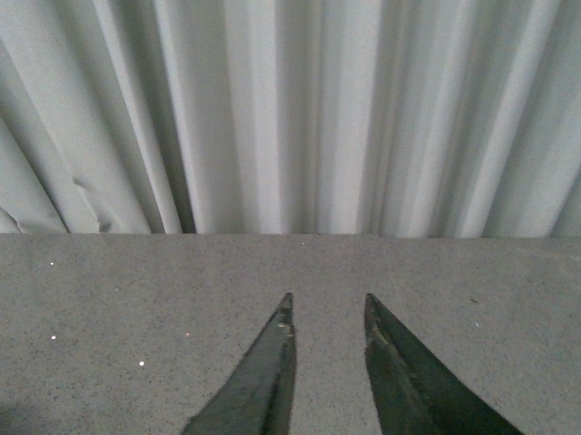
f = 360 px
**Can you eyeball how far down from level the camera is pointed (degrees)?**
32 deg

